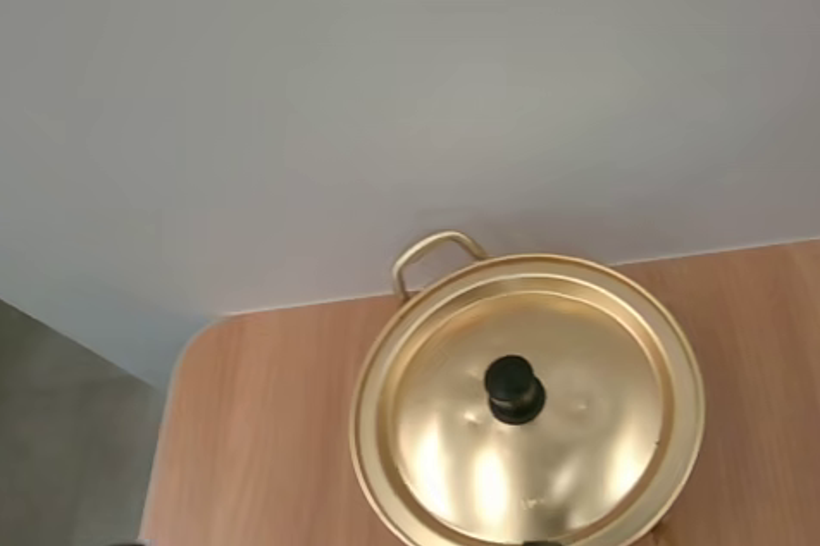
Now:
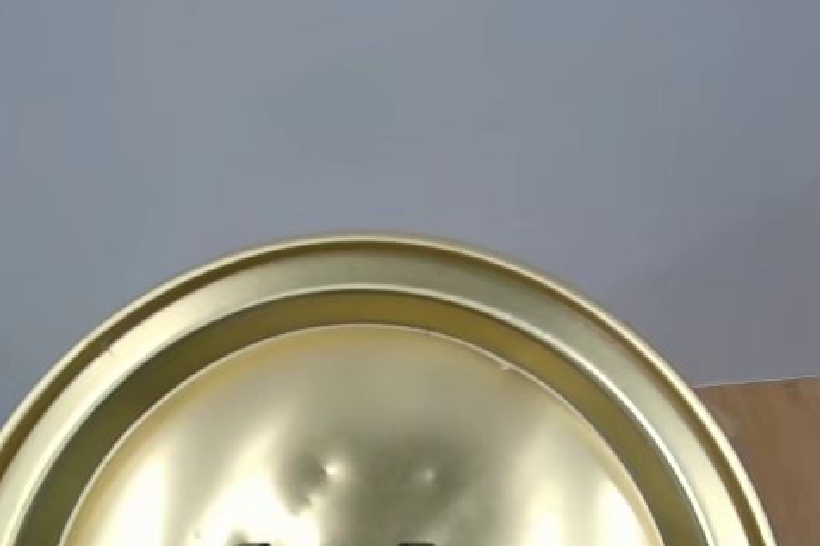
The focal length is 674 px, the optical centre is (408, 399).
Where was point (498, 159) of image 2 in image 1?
out of view
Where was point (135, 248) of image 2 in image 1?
[185, 43]
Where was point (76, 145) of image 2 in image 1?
out of view
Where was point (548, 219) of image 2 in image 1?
out of view
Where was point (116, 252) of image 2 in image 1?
[163, 50]
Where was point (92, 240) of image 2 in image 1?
[132, 33]
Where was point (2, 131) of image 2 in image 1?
out of view
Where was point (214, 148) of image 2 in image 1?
out of view
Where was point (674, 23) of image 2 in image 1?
out of view
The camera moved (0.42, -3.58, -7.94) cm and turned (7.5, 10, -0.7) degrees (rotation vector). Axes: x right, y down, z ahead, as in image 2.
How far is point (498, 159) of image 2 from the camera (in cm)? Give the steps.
Match in image 1: out of view, so can't triangulate
Depth ≈ 31.2 cm
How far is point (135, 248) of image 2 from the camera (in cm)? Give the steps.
Match in image 1: (185, 43)
Lens distortion: small
With the camera's turn undone = (185, 43) rotated by (-7.5, -10, 0.7) degrees = (67, 124)
Shift in y = 124 - 248 = -124 px
Pixels from centre = 124 - 399 = -275 px
Depth = (focal length × move down - pixels from centre × move ahead) / shift = (674 × (-3.58) - (-275) × (-7.94)) / (-124) = (-2412.92 - 2183.5) / (-124) = -4596.42 / (-124) = 37.1 cm
